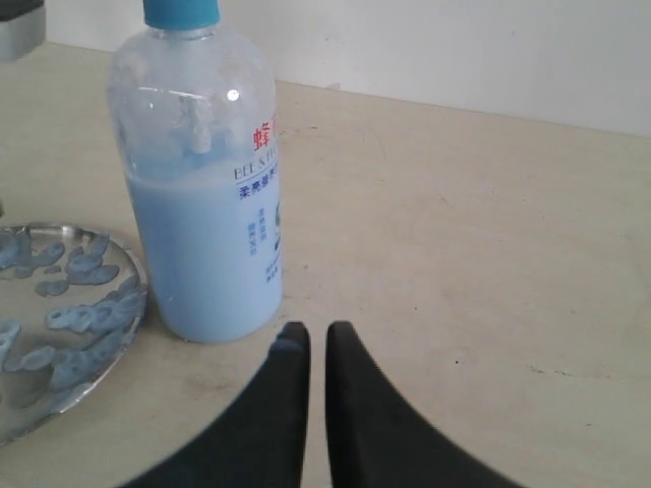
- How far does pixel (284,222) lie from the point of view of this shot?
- Somewhere near 42.2 centimeters.
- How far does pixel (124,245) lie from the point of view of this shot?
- Somewhere near 38.0 centimeters.
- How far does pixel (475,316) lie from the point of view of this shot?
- Somewhere near 33.7 centimeters.
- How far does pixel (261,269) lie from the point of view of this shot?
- Somewhere near 29.9 centimeters.
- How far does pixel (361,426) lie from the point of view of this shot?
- Somewhere near 7.4 centimeters.
